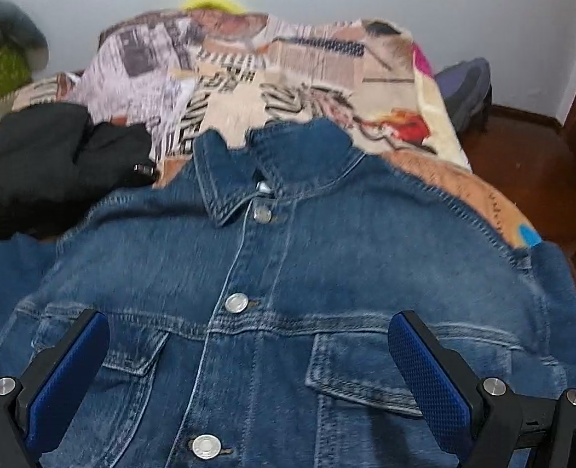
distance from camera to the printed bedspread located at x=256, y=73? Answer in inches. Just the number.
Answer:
23.7
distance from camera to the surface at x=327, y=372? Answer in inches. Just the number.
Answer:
7.0
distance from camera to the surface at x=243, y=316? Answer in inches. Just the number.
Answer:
8.7
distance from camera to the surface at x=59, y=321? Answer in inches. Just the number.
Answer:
9.0
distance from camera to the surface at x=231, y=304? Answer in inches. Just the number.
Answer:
9.1
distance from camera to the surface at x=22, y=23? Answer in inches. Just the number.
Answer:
37.9
